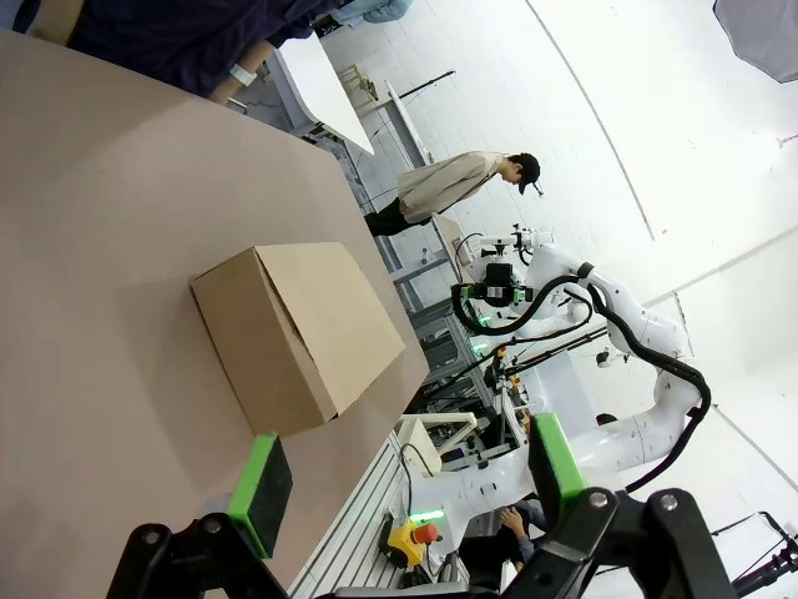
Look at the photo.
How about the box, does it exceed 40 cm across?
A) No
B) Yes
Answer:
A)
